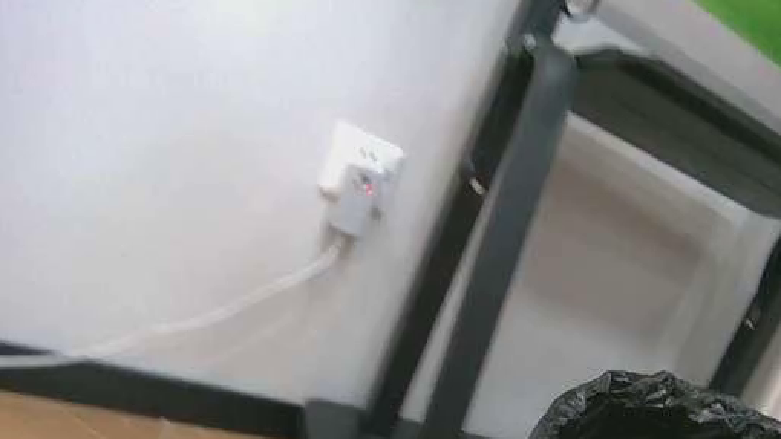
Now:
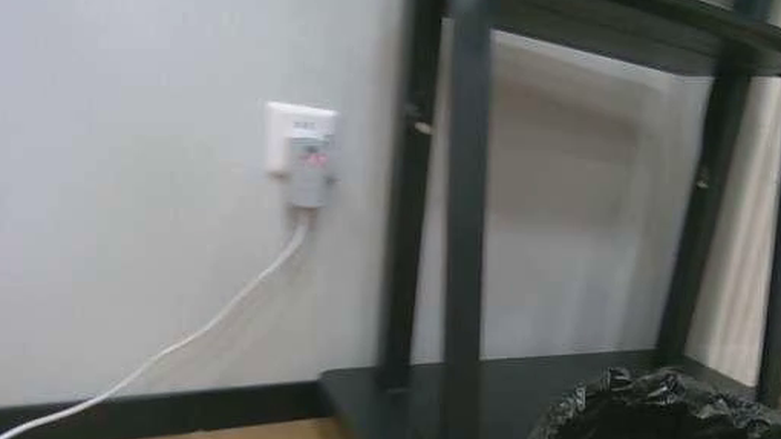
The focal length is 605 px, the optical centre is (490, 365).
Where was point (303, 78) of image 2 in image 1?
[381, 111]
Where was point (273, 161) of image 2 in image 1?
[327, 179]
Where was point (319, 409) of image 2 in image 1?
[293, 434]
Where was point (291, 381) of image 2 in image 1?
[276, 398]
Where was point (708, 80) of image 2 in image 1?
[780, 224]
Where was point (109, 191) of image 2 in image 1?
[158, 162]
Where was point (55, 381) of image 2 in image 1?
[42, 327]
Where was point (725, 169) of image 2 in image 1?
[777, 315]
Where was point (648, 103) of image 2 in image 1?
[716, 230]
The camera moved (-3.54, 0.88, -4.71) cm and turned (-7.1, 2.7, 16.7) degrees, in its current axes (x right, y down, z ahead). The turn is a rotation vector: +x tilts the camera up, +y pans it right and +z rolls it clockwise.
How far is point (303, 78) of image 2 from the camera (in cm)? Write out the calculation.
Same point in image 1: (381, 111)
Lens distortion: small
Corrected for the turn = (381, 111) rotated by (7.1, -2.7, -16.7) degrees = (259, 65)
Shift in x = 259 - 303 = -44 px
Pixels from centre = 259 - 490 = -231 px
Depth = (focal length · move right - pixels from centre · move ahead) / shift = (605 · (-3.54) - (-231) · (-4.71)) / (-44) = (-2141.7 - 1088.01) / (-44) = -3229.71 / (-44) = 73.4 cm
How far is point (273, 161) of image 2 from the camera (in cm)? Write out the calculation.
Same point in image 1: (327, 179)
Lens distortion: small
Corrected for the turn = (327, 179) rotated by (7.1, -2.7, -16.7) degrees = (228, 154)
Shift in x = 228 - 273 = -45 px
Pixels from centre = 228 - 490 = -262 px
Depth = (focal length · move right - pixels from centre · move ahead) / shift = (605 · (-3.54) - (-262) · (-4.71)) / (-45) = (-2141.7 - 1234.02) / (-45) = -3375.72 / (-45) = 75.0 cm
